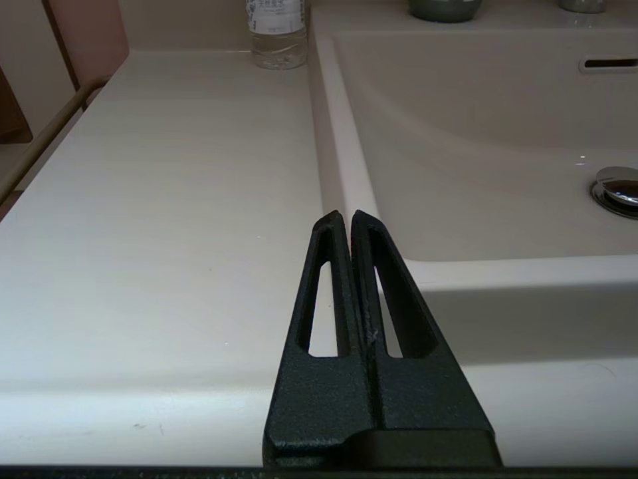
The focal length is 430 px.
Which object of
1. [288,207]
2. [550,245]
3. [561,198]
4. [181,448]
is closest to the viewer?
[181,448]

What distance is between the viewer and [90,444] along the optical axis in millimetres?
182

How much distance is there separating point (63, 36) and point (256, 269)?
476mm

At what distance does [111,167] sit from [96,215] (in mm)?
62

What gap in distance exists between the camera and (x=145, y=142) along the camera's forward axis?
371mm

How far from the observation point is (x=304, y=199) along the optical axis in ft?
1.041

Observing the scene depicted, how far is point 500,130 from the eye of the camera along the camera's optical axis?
0.470 metres

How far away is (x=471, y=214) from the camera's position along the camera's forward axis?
0.382 metres

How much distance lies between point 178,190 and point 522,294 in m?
0.246

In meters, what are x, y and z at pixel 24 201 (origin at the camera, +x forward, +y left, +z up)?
(0.305, 0.214, 0.027)

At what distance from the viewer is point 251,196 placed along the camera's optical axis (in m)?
0.318

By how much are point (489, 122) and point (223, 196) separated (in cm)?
31.0

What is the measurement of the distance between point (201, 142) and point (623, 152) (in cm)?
45.2

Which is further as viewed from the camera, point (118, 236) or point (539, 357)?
point (118, 236)

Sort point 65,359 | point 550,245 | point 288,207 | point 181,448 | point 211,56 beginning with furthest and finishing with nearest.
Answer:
point 211,56 > point 550,245 > point 288,207 > point 65,359 > point 181,448

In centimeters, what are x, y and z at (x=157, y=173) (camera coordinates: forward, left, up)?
(33.8, 12.8, 5.3)

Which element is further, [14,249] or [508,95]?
[508,95]

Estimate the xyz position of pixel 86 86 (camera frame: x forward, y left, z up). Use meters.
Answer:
(0.503, 0.278, 0.182)

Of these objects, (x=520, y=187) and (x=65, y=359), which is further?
(x=520, y=187)

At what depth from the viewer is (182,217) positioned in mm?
298

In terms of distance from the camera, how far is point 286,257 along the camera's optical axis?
0.272m

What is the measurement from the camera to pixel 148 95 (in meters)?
0.440

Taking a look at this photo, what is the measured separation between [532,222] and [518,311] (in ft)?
0.782
